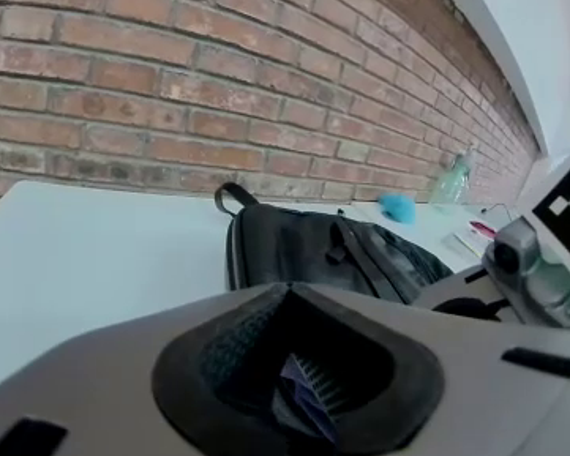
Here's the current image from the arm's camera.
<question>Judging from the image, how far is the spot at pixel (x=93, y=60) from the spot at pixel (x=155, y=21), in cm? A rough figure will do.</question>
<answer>12cm</answer>
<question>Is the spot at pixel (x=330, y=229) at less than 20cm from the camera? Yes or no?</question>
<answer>no</answer>
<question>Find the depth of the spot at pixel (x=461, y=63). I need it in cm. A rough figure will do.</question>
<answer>59cm</answer>
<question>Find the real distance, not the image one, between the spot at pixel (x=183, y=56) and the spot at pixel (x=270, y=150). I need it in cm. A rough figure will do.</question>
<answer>26cm</answer>
